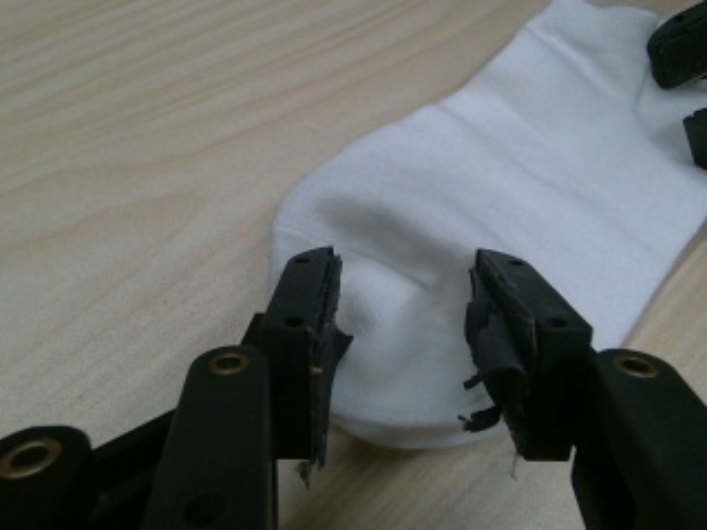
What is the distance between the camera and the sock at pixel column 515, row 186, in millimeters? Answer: Somewhere near 127 mm.
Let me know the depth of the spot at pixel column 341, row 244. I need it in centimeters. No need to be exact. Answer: Its depth is about 11 cm.
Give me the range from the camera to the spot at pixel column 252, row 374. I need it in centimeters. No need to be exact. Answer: Around 6 cm.
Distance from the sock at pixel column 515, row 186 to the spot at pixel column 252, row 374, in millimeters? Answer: Around 91 mm, point to point.
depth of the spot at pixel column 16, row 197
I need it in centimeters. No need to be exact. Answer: Its depth is about 12 cm.
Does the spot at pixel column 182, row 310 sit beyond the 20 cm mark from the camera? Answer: No
